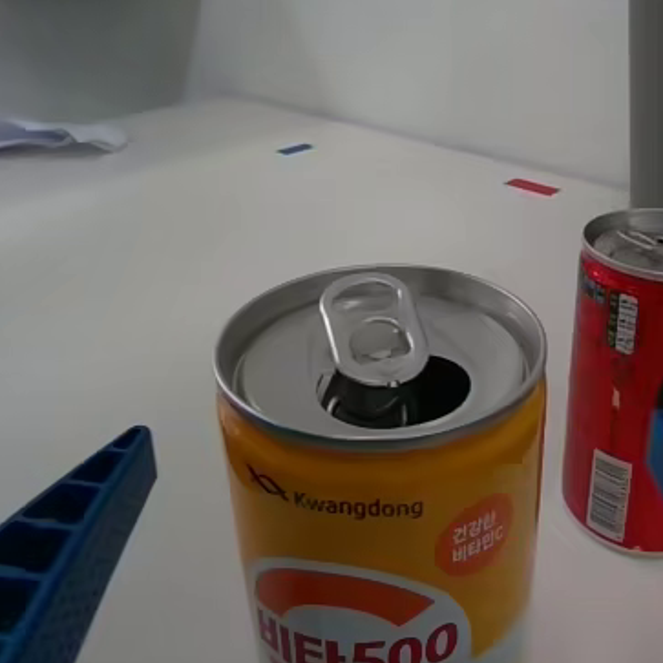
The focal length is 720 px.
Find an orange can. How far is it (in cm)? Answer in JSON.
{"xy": [378, 559], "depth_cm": 9.9}
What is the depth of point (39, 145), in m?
0.732
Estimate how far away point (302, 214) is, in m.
0.545
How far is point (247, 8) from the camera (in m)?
0.885
